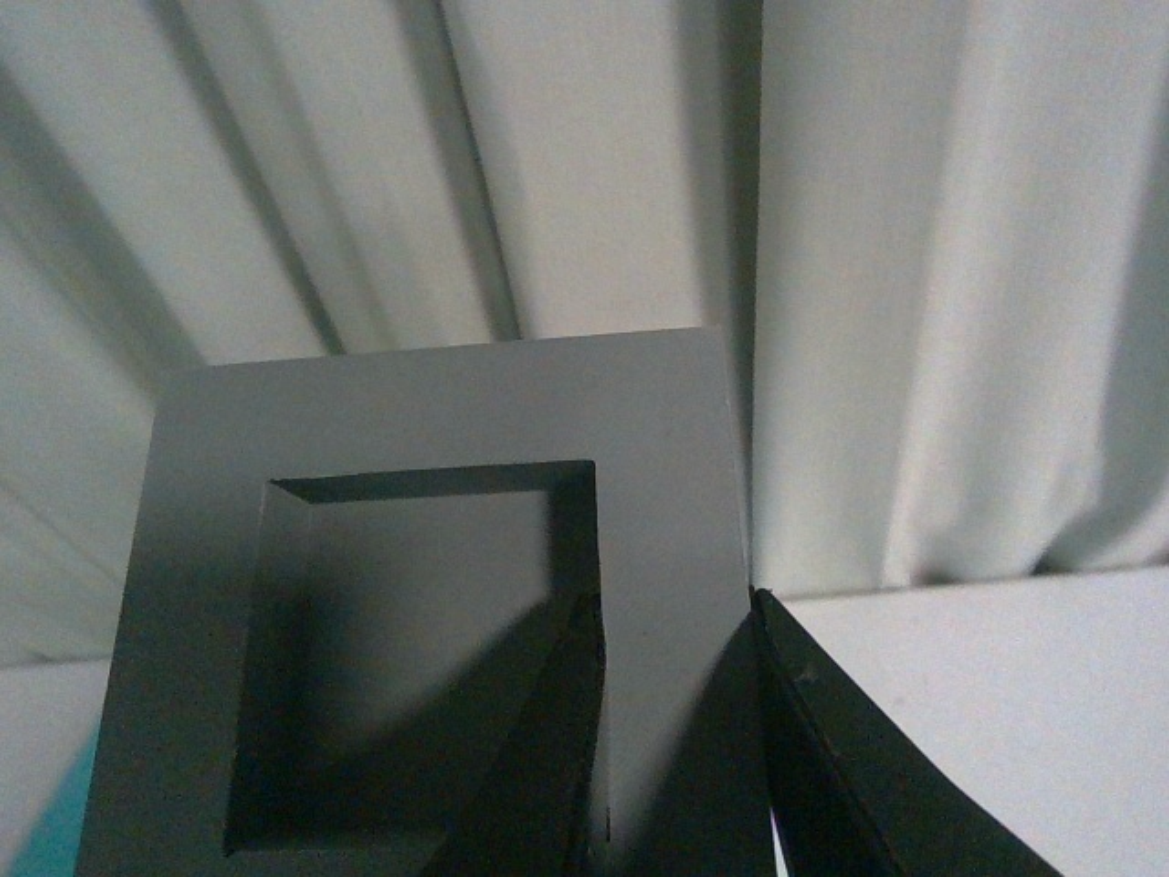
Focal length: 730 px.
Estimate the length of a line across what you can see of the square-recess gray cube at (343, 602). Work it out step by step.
True size ≈ 8.6 cm
Edge pixels: (125, 602), (747, 602)
Apparent size = 747 − 125 = 622 px
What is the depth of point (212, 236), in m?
0.322
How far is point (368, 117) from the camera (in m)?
0.275
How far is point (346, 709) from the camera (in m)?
0.105
